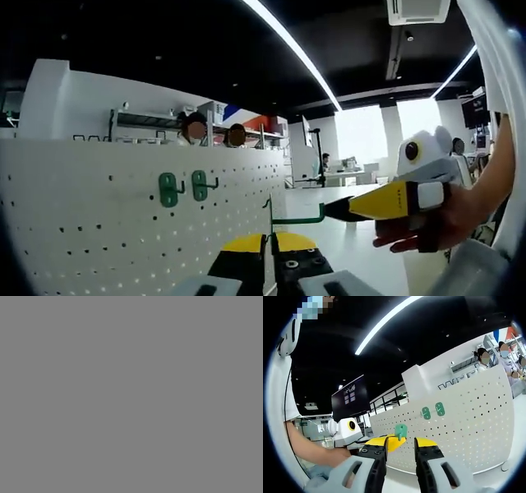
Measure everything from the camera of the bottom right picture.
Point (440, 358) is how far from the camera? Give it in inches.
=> 97.7 inches
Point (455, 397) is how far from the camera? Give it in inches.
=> 8.8 inches
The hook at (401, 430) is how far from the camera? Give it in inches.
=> 6.5 inches
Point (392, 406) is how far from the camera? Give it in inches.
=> 182.1 inches
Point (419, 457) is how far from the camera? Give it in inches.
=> 2.6 inches
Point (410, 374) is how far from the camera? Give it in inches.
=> 119.5 inches
